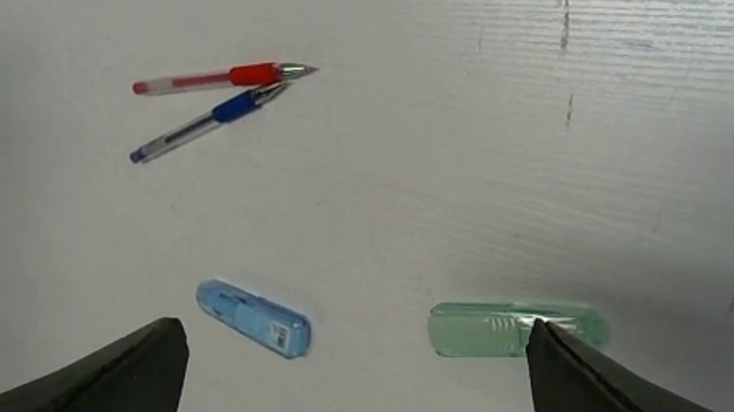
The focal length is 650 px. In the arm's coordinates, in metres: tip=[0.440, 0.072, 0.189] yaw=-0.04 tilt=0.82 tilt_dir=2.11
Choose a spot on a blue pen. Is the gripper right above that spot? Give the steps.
Blue pen: at (248, 101)
Spot straight below the gripper: (565, 223)
Gap right in the image: about -0.180 m
Gap up in the image: about 0.054 m
Image right, in the arm's axes = (cos(yaw), sin(yaw)) = (cos(-0.04), sin(-0.04)) = (0.999, -0.040)
Image up, in the arm's axes = (-sin(yaw), cos(yaw)) = (0.040, 0.999)
Move = gap right * image right + gap up * image up = -0.180 * (0.999, -0.040) + 0.054 * (0.040, 0.999) = (-0.178, 0.061) m
New position = tip + move = (0.440, 0.072) + (-0.178, 0.061) = (0.262, 0.133) m
Length of the move = sqrt((-0.178)^2 + 0.061^2) = 0.188 m
Lined up (within 0.02 m)? 0.188 >= 0.02, so no
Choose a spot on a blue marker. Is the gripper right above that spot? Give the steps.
Blue marker: at (263, 321)
Spot straight below the gripper: (565, 223)
Gap right in the image: about -0.173 m
Gap up in the image: about -0.075 m
Image right, in the arm's axes = (cos(yaw), sin(yaw)) = (cos(-0.04), sin(-0.04)) = (0.999, -0.040)
Image up, in the arm's axes = (-sin(yaw), cos(yaw)) = (0.040, 0.999)
Move = gap right * image right + gap up * image up = -0.173 * (0.999, -0.040) + (-0.075) * (0.040, 0.999) = (-0.176, -0.068) m
New position = tip + move = (0.440, 0.072) + (-0.176, -0.068) = (0.264, 0.004) m
Length of the move = sqrt((-0.176)^2 + (-0.068)^2) = 0.189 m
Lined up (within 0.02 m)? 0.189 >= 0.02, so no
